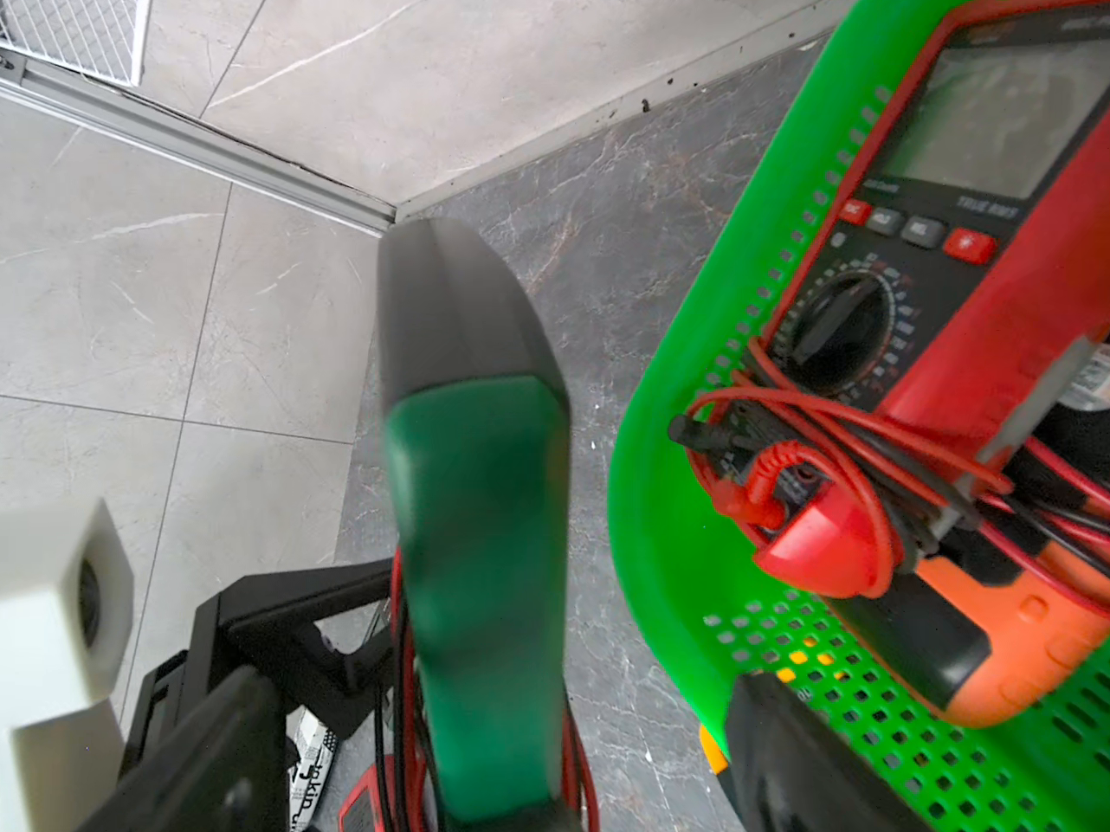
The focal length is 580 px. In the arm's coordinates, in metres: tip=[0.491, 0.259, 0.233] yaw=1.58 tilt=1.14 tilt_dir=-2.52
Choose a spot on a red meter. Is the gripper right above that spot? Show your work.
Red meter: at (1015, 204)
Where the gripper would land: (904, 657)
Error right in the picture ≈ 0.067 m
Error up in the picture ≈ 0.103 m
Picture right, in the arm's axes = (cos(yaw), sin(yaw)) = (cos(1.58), sin(1.58)) = (-0.009, 1.000)
Picture up, in the arm's axes = (-sin(yaw), cos(yaw)) = (-1.000, -0.009)
Move = error right × picture right + error up × picture up = 0.067 × (-0.009, 1.000) + 0.103 × (-1.000, -0.009) = (-0.104, 0.066) m
Target = tip + move = (0.491, 0.259) + (-0.104, 0.066) = (0.387, 0.325) m
Distance to move = √((-0.104)² + 0.066²) = 0.123 m
Lined up (within 0.02 m)? 0.123 ≥ 0.02, so no
